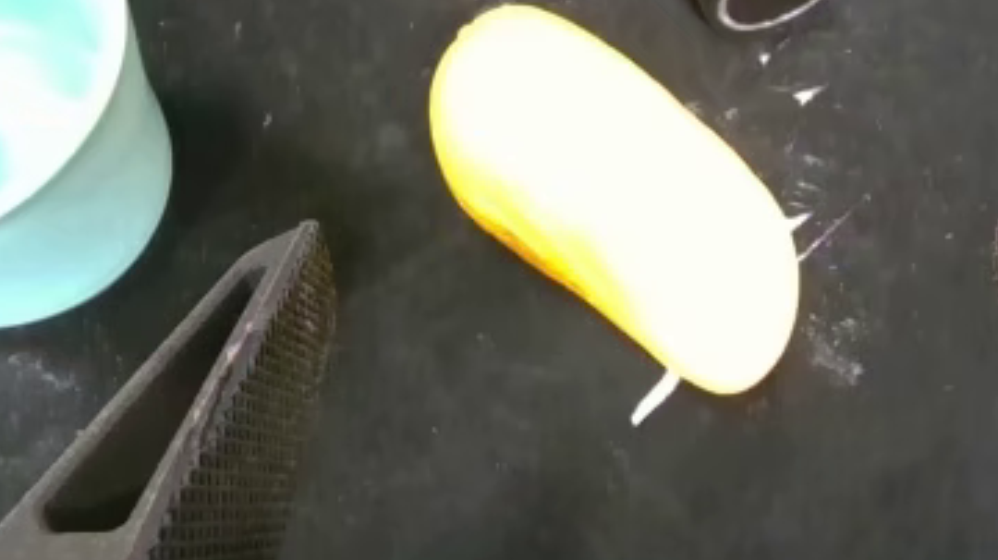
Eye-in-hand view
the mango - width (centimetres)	5.6
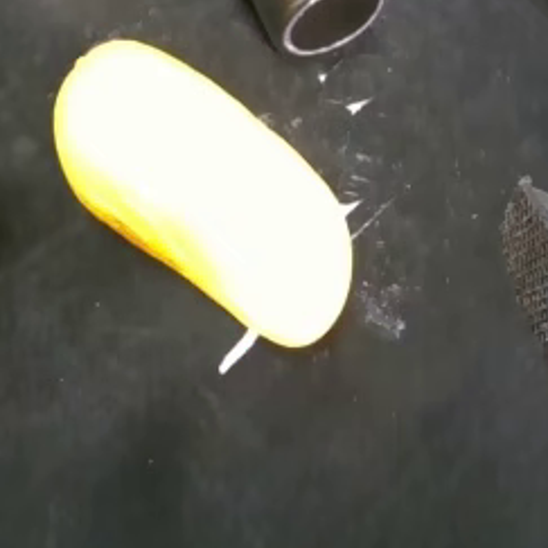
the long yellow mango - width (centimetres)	5.6
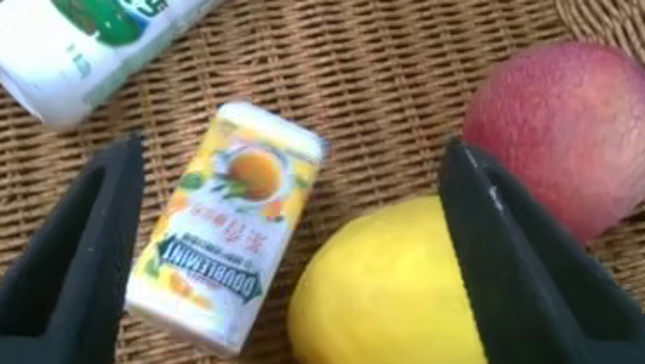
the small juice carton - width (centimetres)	4.0
